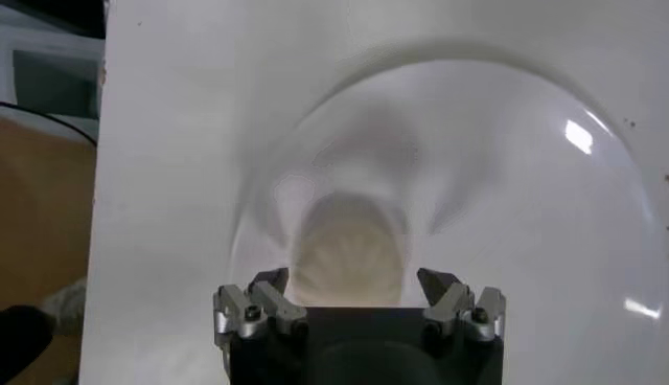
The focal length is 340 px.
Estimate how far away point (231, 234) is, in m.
0.26
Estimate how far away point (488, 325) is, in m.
0.14
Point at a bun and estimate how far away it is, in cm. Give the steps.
Position in the image: (347, 251)
Edge pixels: (296, 251), (402, 251)
Size in the image = 402 - 296 = 106 px
True size ~ 8.1 cm
Depth = focal length * true size / size in the image = 340 * 8.1 / 106 = 26.0 cm
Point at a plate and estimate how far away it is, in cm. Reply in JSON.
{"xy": [545, 187], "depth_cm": 26.0}
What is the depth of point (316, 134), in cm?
23.9
